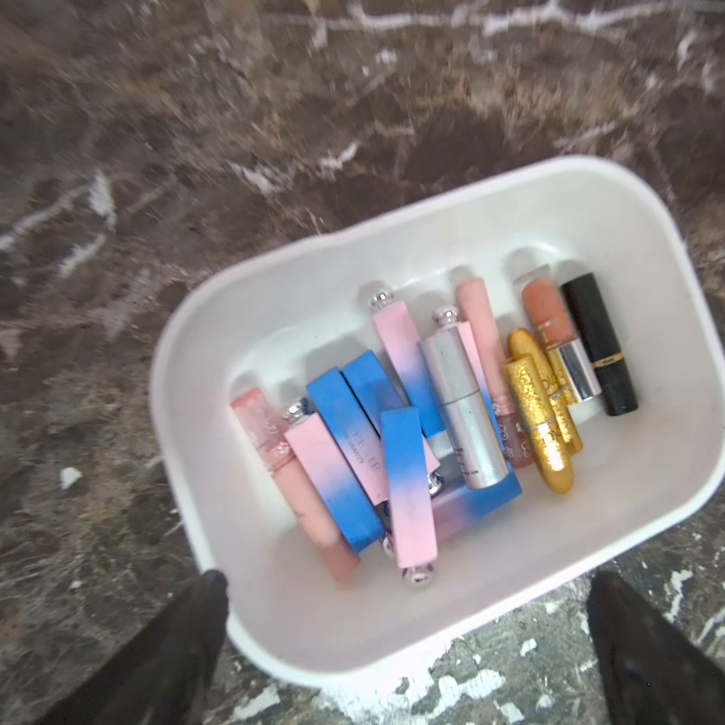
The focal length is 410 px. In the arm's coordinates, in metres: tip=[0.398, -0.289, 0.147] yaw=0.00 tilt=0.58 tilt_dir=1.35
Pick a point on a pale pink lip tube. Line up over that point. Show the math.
Pale pink lip tube: pixel (266, 426)
Spot straight below the gripper: (375, 487)
Gap right in the image ~ -0.057 m
Gap up in the image ~ 0.030 m
Image right, in the arm's axes = (cos(yaw), sin(yaw)) = (cos(0.00), sin(0.00)) = (1.000, 0.000)
Image up, in the arm's axes = (-sin(yaw), cos(yaw)) = (0.000, 1.000)
Move = gap right * image right + gap up * image up = -0.057 * (1.000, 0.000) + 0.030 * (0.000, 1.000) = (-0.057, 0.030) m
Target = tip + move = (0.398, -0.289) + (-0.057, 0.030) = (0.341, -0.259) m
Distance to move = sqrt((-0.057)**2 + 0.030**2) = 0.064 m
Lined up already (within 0.02 m)? 0.064 >= 0.02, so no
